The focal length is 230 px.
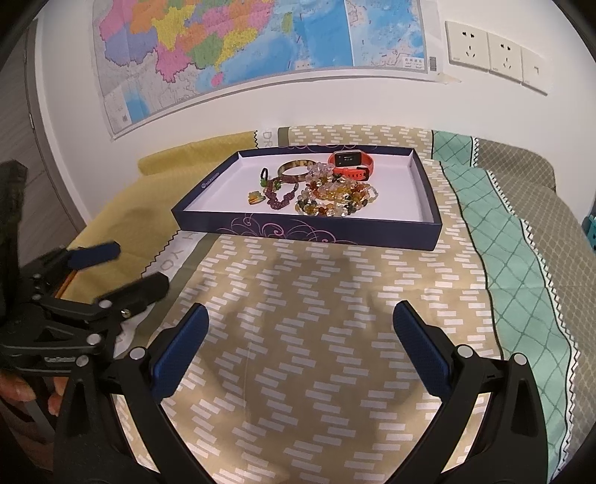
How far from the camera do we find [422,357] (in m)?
0.07

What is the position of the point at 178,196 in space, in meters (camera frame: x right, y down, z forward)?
(-0.214, -0.076, 0.358)

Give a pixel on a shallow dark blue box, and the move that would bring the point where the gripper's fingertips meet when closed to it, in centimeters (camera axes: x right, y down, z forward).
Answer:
(432,231), offset (11.2, -4.3, 4.3)

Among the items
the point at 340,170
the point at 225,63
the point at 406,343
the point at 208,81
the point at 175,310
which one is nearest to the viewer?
the point at 406,343

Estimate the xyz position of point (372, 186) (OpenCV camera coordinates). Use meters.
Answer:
(0.092, -0.068, 0.278)

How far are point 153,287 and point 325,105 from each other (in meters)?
0.40

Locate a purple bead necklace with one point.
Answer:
[281,197]

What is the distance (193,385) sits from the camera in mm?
125

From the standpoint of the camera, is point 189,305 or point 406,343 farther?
point 189,305

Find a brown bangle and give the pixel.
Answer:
[296, 168]

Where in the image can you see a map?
(242, 45)

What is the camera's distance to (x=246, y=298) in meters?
0.18

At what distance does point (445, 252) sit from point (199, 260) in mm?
245

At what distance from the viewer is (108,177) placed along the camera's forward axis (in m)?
0.69

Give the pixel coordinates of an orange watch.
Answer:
[350,164]

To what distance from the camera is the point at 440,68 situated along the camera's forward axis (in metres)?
0.26

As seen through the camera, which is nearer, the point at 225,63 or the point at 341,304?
the point at 341,304

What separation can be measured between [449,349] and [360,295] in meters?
0.10

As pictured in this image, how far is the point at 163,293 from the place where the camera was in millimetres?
126

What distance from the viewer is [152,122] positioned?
479 millimetres

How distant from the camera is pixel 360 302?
0.16m

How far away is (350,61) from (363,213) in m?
0.29
